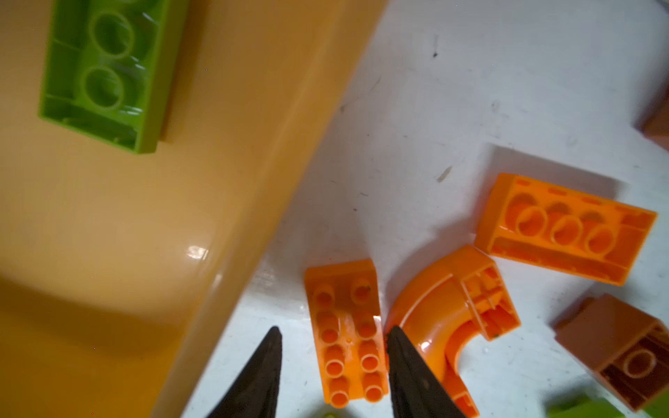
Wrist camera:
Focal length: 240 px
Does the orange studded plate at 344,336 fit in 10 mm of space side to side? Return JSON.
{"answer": false}
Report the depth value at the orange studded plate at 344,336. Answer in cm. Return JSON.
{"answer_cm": 10.5}
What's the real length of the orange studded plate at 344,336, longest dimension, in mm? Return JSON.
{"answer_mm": 61}
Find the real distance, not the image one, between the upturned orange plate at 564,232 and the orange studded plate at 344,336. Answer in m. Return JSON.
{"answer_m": 0.104}
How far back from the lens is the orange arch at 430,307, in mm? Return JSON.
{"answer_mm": 104}
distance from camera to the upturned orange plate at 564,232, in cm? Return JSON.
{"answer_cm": 10.1}
